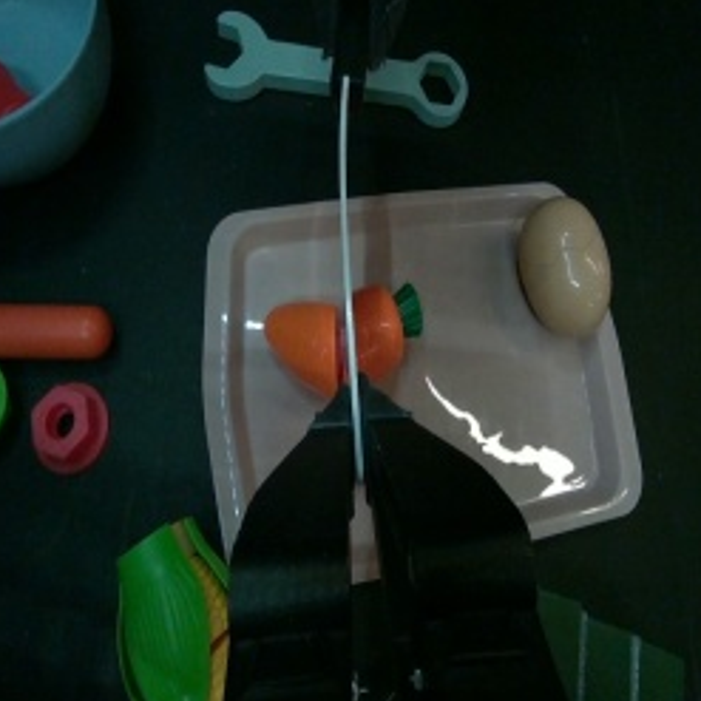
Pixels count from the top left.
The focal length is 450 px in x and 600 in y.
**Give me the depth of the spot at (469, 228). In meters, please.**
0.262 meters

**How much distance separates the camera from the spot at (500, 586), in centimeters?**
7.2 centimeters

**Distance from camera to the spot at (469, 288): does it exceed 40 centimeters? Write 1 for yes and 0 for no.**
0

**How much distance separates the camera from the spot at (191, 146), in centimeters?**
25.0 centimeters

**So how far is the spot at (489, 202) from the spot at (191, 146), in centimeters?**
17.3 centimeters

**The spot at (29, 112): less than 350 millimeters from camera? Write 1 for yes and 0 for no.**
1

